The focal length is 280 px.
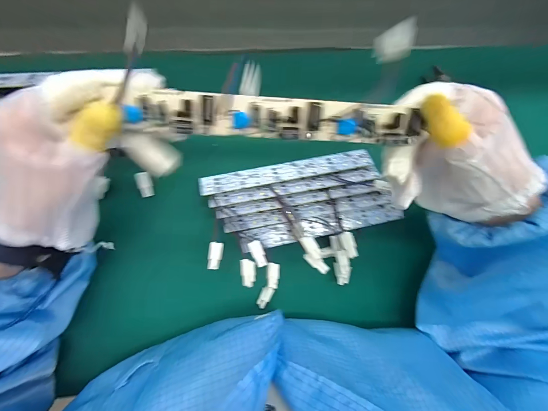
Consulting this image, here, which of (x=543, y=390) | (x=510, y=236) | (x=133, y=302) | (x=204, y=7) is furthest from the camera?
(x=204, y=7)

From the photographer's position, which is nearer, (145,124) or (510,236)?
(145,124)

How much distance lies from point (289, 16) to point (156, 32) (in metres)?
0.23

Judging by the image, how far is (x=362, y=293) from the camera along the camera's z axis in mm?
330

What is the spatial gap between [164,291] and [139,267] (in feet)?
0.13

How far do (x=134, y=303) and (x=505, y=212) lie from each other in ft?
1.16

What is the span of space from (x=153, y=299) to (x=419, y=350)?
28.7 centimetres

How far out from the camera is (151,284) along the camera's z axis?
318mm

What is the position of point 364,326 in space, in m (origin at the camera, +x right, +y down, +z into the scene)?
(0.103, 0.138, 0.319)

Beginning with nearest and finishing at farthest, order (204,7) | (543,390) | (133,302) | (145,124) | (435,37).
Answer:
(145,124) → (543,390) → (133,302) → (435,37) → (204,7)

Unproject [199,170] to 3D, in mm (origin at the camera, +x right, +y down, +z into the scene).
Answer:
(-90, -42, 337)

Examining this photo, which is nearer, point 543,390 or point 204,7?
point 543,390

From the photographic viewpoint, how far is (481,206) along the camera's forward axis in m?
0.20

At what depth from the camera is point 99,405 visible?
0.23 m

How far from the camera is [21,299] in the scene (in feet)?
0.67

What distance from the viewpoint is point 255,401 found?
0.17 metres

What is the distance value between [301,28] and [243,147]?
29.1 cm

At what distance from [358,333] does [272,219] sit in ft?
0.49

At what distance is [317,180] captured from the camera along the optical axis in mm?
319

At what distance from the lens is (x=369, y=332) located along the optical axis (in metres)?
0.30

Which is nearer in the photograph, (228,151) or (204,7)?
(228,151)

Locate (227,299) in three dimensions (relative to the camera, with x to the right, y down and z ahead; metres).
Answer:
(-0.053, 0.108, 0.323)

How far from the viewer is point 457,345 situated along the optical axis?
0.980ft
